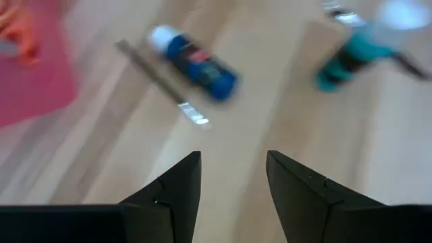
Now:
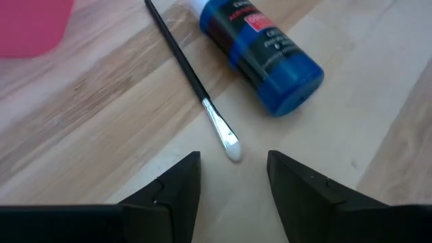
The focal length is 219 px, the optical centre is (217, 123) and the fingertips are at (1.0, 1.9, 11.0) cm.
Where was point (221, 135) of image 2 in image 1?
[197, 121]
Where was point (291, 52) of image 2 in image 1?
[222, 72]
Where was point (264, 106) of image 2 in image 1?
[216, 99]
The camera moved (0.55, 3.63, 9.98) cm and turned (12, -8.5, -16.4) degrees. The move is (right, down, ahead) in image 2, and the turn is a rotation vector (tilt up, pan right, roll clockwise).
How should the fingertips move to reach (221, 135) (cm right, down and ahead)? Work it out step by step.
Same point in image 1: (197, 121)
Lens distortion: small
Corrected for the turn = (197, 121) rotated by (-12, 8.5, 16.4) degrees = (224, 166)
Disparity in y = 166 − 135 = 31 px
Pixels from centre = 166 − 123 = 43 px
Depth = (focal length × move down − pixels from centre × move ahead) / disparity = (219 × 3.63 − 43 × 9.98) / 31 = (794.97 − 429.14) / 31 = 365.83 / 31 = 11.8 cm
Right of the camera = (x − centre x) × depth / focal length = (221 − 217) × 11.8 / 219 = 0.2 cm
Down from the camera = (y − centre y) × depth / focal length = (135 − 123) × 11.8 / 219 = 0.6 cm
Offset = (right, down, depth) − fingertips = (0.2, 0.6, 11.8) − (1.0, 1.9, 11.0) = (-0.8, -1.3, 0.8) cm
Between the fingers? maybe
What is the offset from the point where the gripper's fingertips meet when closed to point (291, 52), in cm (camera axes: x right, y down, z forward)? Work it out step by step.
Same point in image 1: (222, 72)
Lens distortion: small
Corrected for the turn = (222, 72) rotated by (-12, 8.5, 16.4) degrees = (262, 126)
Disparity in y = 126 − 52 = 74 px
Pixels from centre = 126 − 123 = 3 px
Depth = (focal length × move down − pixels from centre × move ahead) / disparity = (219 × 3.63 − 3 × 9.98) / 74 = (794.97 − 29.94) / 74 = 765.03 / 74 = 10.3 cm
Right of the camera = (x − centre x) × depth / focal length = (291 − 217) × 10.3 / 219 = 3.5 cm
Down from the camera = (y − centre y) × depth / focal length = (52 − 123) × 10.3 / 219 = -3.3 cm
Offset = (right, down, depth) − fingertips = (3.5, -3.3, 10.3) − (1.0, 1.9, 11.0) = (2.5, -5.2, -0.7) cm
Between the fingers? no
